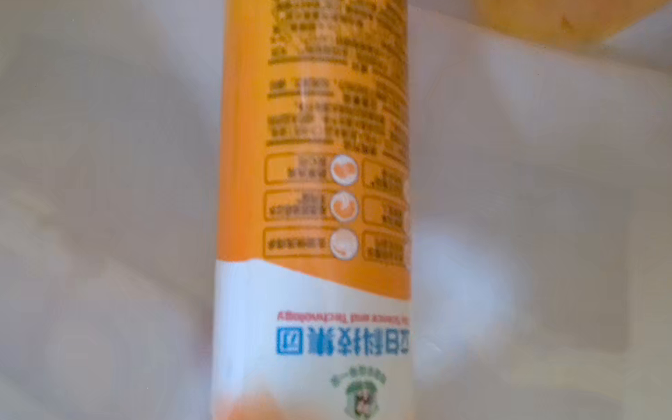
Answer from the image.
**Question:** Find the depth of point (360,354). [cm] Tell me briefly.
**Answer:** 10.5 cm or so.

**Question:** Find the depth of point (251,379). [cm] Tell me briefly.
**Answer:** 10.2 cm or so.

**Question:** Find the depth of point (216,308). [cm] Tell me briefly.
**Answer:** 11.7 cm or so.

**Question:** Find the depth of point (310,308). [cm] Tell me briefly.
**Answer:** 10.4 cm or so.

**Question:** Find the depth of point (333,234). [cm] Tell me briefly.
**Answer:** 10.9 cm or so.

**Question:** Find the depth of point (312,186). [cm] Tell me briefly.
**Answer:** 11.1 cm or so.

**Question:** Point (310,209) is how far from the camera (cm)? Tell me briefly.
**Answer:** Point (310,209) sits about 11.0 cm away.

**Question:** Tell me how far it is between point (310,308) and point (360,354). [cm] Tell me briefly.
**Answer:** Looks like 1.5 cm.

